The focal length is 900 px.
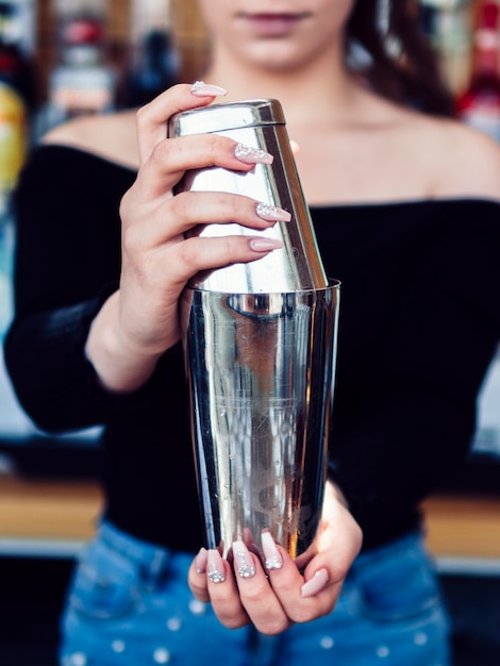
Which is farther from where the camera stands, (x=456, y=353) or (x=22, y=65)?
(x=22, y=65)

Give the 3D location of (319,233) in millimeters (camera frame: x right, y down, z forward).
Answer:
(59, -85, 763)

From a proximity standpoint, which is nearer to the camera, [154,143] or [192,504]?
[154,143]

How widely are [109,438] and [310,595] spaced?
13.7 inches

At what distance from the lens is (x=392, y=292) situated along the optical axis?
0.77 m

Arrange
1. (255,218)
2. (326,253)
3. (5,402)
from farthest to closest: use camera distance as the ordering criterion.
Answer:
(5,402), (326,253), (255,218)

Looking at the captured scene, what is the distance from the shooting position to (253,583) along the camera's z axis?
0.47 meters

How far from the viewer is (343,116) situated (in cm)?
86

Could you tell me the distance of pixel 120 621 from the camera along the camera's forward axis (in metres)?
0.76

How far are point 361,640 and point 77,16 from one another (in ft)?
3.86

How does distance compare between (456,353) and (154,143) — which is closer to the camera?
(154,143)

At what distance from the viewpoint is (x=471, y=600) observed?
6.16 ft

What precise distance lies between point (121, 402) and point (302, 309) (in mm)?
209

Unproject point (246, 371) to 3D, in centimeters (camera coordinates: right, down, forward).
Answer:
(0, 2, 43)

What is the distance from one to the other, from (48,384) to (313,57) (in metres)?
0.37

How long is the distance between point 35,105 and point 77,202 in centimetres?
91

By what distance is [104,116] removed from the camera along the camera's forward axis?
2.81ft

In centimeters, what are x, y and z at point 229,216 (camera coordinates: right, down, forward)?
(-1, -5, 41)

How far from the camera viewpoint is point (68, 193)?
29.5 inches

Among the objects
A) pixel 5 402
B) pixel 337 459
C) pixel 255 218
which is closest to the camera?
pixel 255 218

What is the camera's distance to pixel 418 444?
692 millimetres

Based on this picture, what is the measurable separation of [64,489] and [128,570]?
2.60ft

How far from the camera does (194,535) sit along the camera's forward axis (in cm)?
76
